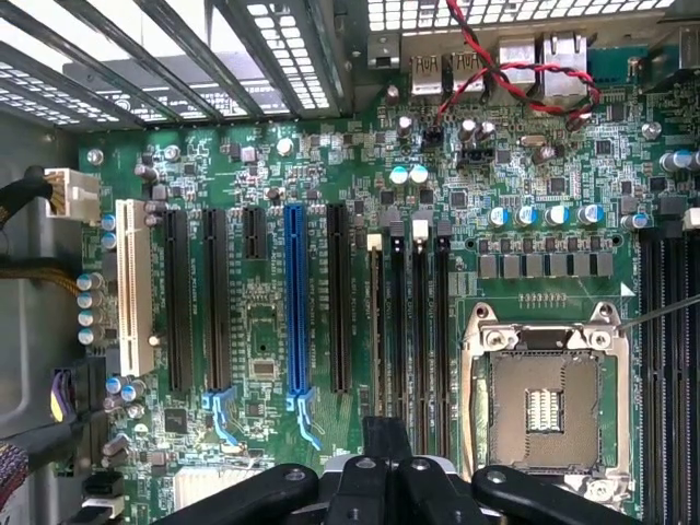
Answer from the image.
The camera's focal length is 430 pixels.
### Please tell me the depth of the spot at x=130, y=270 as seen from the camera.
Looks like 20.6 centimetres.

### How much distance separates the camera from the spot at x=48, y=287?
21.0 centimetres.

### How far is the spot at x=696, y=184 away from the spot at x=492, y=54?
approx 11.2 centimetres

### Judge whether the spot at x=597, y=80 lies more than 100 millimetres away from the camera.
Yes

